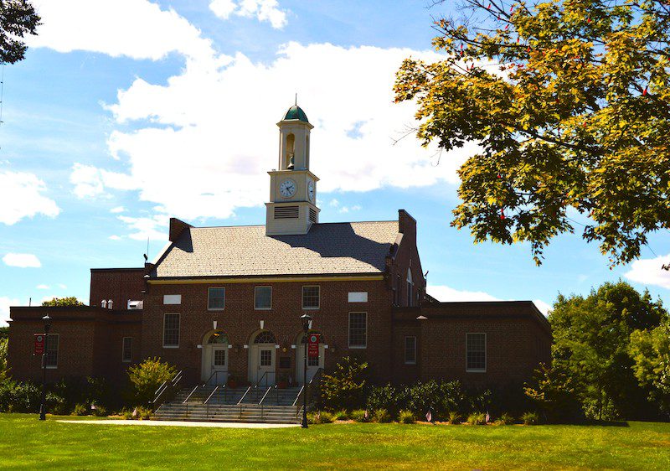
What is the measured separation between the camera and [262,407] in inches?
1479

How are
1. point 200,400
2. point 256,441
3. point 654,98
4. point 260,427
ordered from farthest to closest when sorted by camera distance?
point 200,400
point 260,427
point 256,441
point 654,98

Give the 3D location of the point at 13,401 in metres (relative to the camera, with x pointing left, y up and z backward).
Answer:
(17.87, -9.25, -42.25)

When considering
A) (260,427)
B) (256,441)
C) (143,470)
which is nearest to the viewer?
(143,470)

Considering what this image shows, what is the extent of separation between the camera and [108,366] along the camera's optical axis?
47406 mm

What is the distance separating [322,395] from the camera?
3975 cm

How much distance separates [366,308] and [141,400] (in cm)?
1323

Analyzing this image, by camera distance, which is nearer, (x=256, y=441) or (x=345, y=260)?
(x=256, y=441)

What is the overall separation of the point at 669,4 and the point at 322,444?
57.1 feet

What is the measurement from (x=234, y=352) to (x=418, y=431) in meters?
16.9

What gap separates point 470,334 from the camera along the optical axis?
39375mm

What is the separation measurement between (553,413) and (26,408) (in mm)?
28172

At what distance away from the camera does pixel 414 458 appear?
916 inches

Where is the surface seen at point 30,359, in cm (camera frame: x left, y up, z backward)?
(1873, -765, -4672)

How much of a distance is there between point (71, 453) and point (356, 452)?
29.6ft

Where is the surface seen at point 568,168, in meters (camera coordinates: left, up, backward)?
(-5.65, 1.61, -18.41)

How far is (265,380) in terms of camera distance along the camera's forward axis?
44219 millimetres

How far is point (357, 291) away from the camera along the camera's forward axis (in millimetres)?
43469

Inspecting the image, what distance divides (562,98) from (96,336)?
36277 millimetres

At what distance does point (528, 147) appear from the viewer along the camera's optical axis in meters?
17.7

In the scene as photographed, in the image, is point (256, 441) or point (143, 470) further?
point (256, 441)

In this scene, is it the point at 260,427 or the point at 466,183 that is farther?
the point at 260,427

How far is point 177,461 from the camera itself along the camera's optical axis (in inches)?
875
